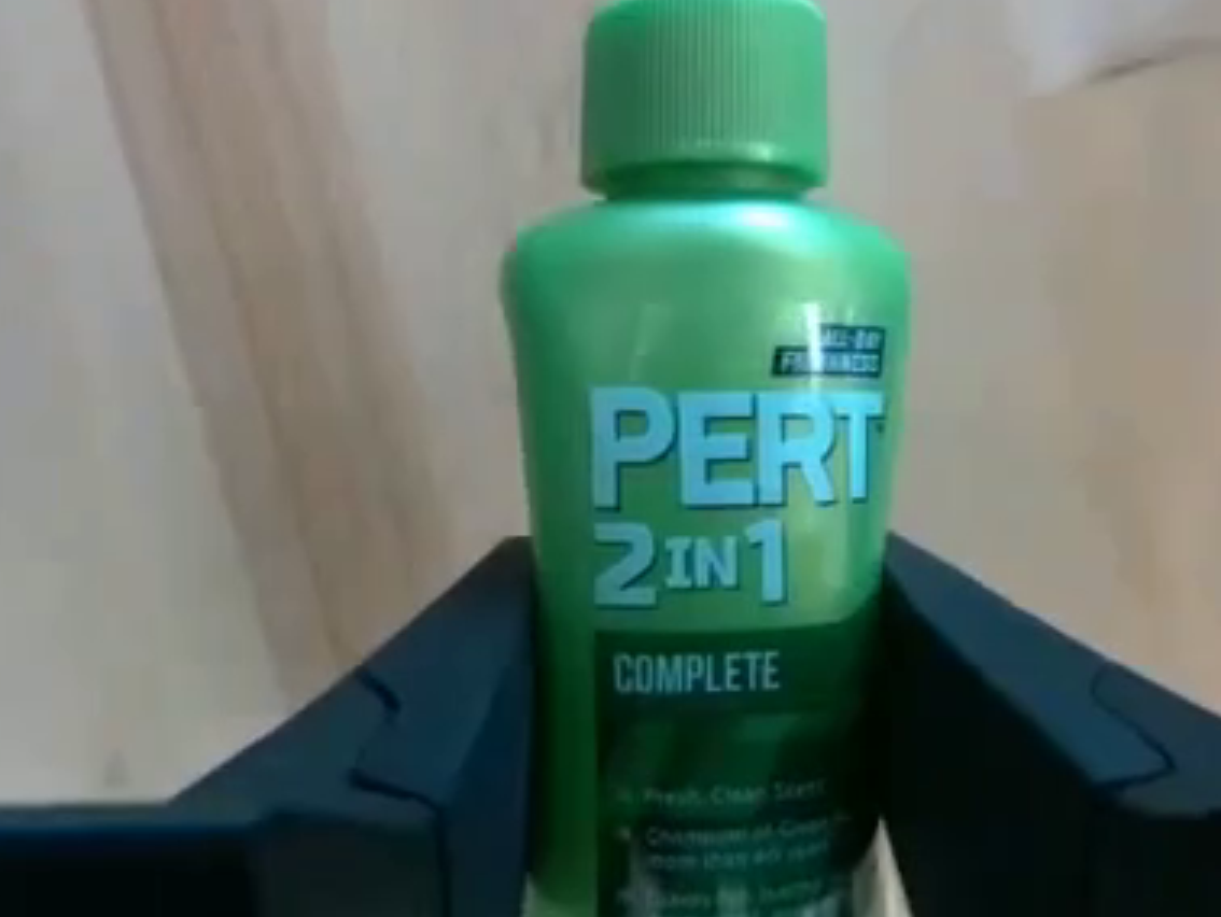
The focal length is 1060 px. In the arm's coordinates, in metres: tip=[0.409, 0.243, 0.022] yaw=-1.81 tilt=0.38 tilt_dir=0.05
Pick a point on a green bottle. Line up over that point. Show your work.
Green bottle: pixel (702, 292)
Going straight down, the gripper lands at: (719, 599)
Offset right in the image: about -0.001 m
Offset up in the image: about 0.029 m
Image right, in the arm's axes = (cos(yaw), sin(yaw)) = (cos(-1.81), sin(-1.81)) = (-0.237, -0.972)
Image up, in the arm's axes = (-sin(yaw), cos(yaw)) = (0.972, -0.237)
Move = offset right * image right + offset up * image up = -0.001 * (-0.237, -0.972) + 0.029 * (0.972, -0.237) = (0.028, -0.006) m
New position = tip + move = (0.409, 0.243) + (0.028, -0.006) = (0.437, 0.237) m
Length of the move = sqrt(0.028^2 + (-0.006)^2) = 0.029 m
Already lined up (within 0.02 m)? 0.029 >= 0.02, so no
